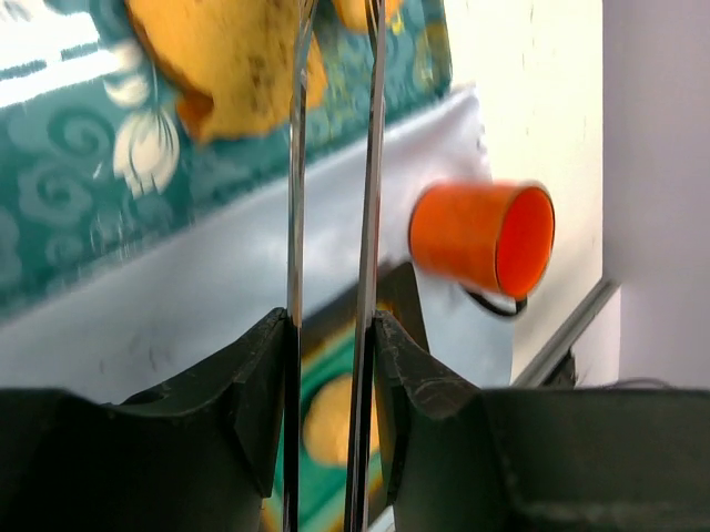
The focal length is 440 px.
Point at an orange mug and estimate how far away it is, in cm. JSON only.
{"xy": [482, 235], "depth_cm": 30.8}
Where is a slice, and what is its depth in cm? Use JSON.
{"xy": [225, 50], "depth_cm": 20.8}
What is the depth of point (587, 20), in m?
0.493
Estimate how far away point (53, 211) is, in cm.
19.7
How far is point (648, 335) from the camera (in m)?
0.760
